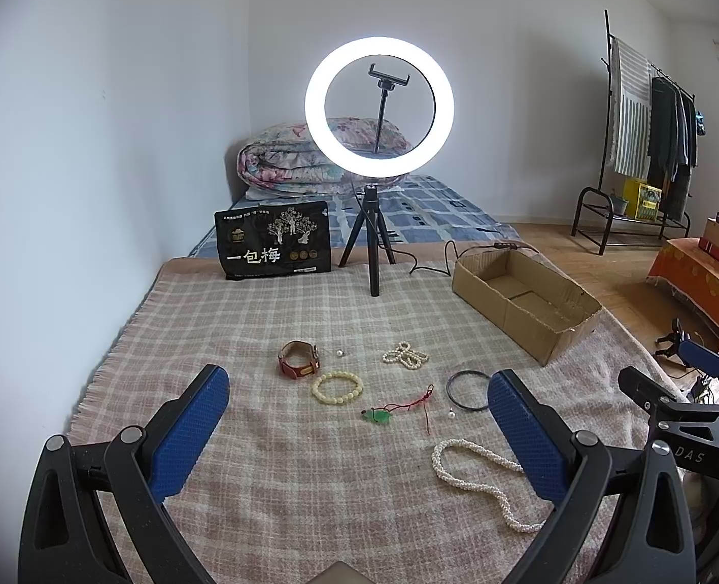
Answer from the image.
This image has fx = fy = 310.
Checking the red-brown watch at pixel <299, 360> against the empty cardboard box at pixel <525, 293>, the one with less depth is the red-brown watch.
Between the folded quilt at pixel <304, 158> and the black bag at pixel <274, 247>, the one that comes first in depth is the black bag.
The camera sees pixel <346, 34> at a depth of 126.3 cm.
The direct distance between the black bag at pixel <274, 247> and the folded quilt at pixel <304, 158> works out to 73.0 cm.
Along the camera's viewing axis, the plaid blanket at pixel <304, 493> is 26.3 cm out.
The z-distance from the camera to pixel <237, 506> is 24.1 cm.
The camera depth at pixel <368, 523> is 23.6 cm.
Looking through the camera, pixel <427, 62> is about 41.1 cm away.
